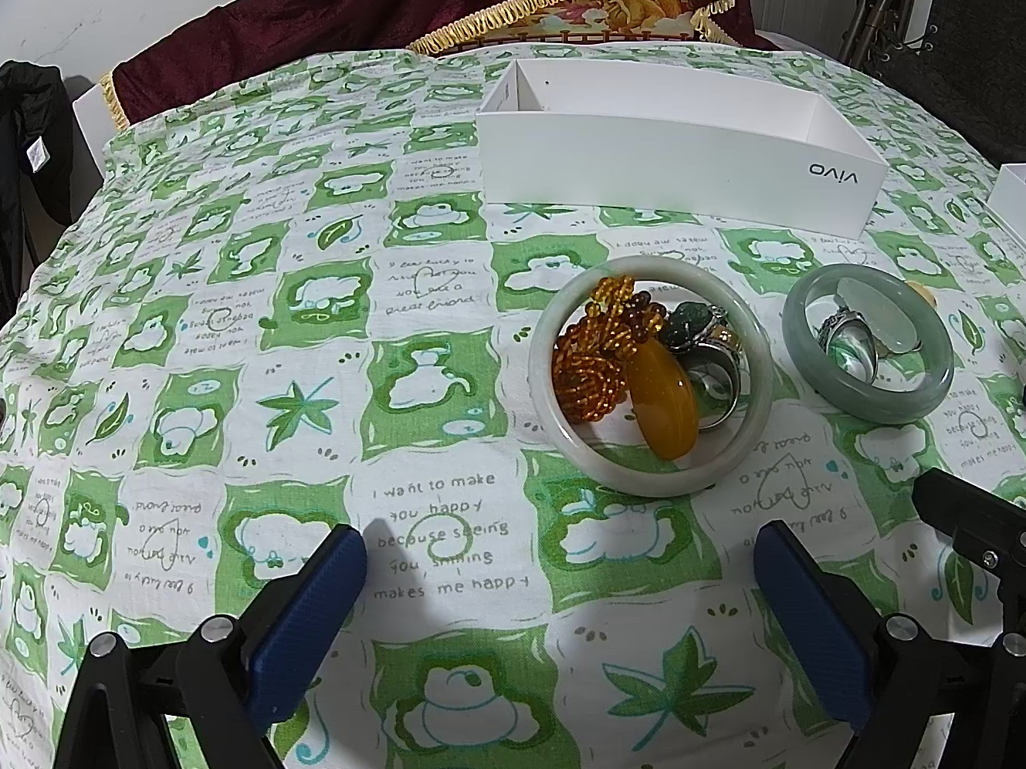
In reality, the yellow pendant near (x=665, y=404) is 1.6 centimetres wide.
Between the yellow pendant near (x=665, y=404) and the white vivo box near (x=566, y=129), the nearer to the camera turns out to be the yellow pendant.
